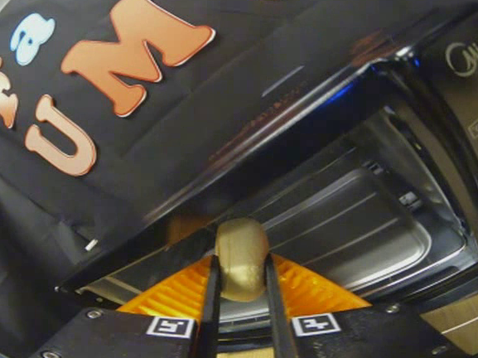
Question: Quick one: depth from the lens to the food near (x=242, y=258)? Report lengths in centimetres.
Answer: 13.3cm

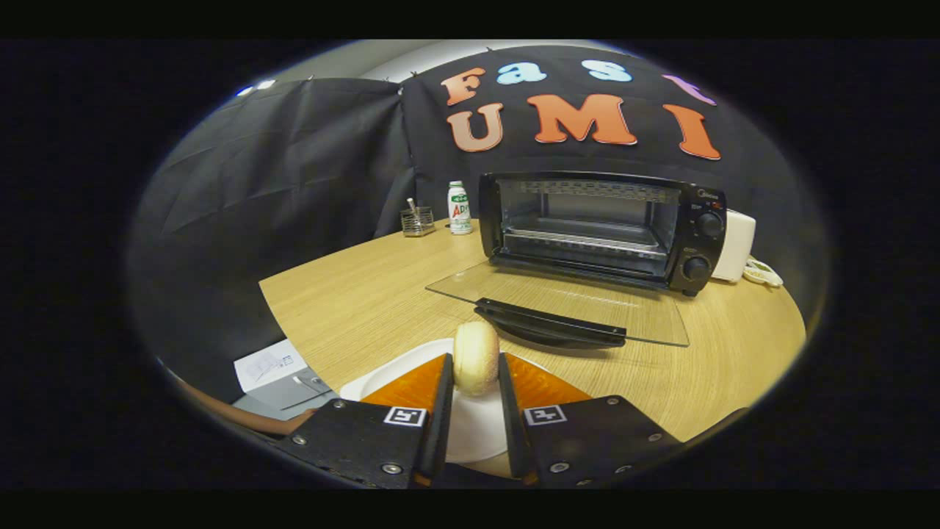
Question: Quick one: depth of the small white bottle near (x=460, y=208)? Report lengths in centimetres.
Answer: 73.1cm

